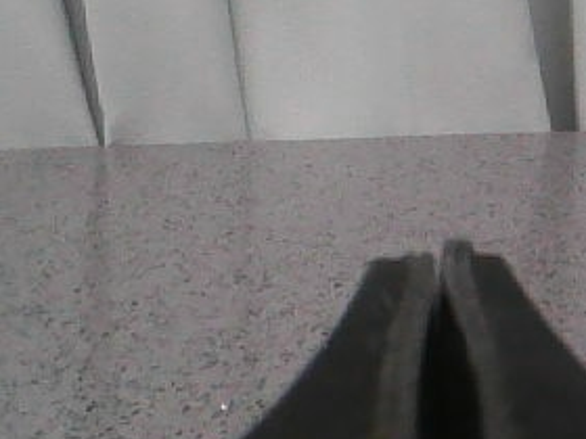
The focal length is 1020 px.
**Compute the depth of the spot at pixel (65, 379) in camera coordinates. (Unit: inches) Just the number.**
15.1

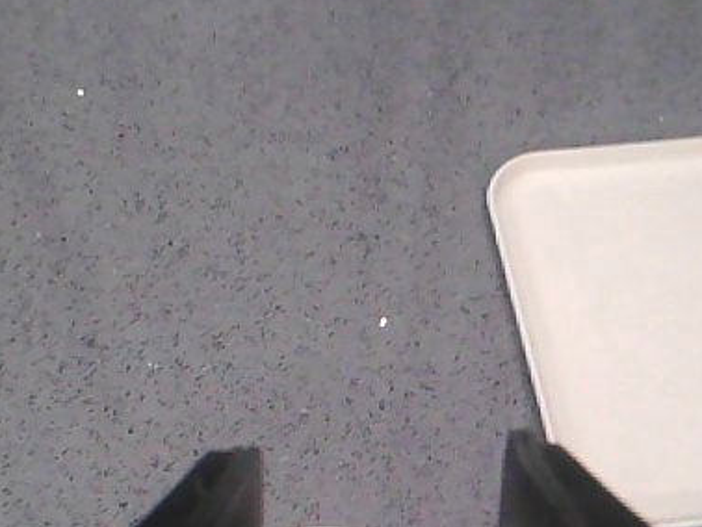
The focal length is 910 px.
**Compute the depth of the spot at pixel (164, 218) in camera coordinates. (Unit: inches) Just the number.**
19.6

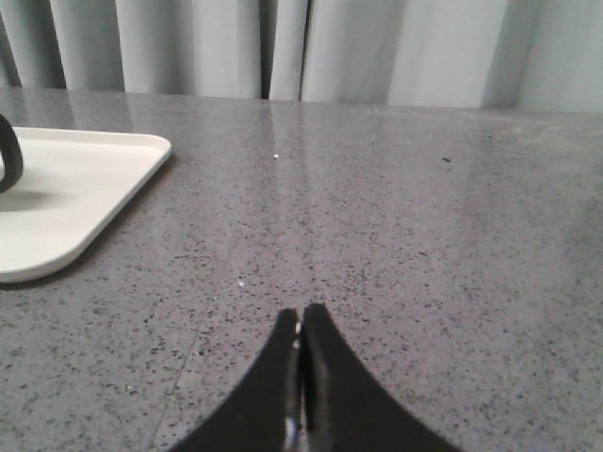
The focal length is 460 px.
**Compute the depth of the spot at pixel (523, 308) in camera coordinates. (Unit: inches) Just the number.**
10.0

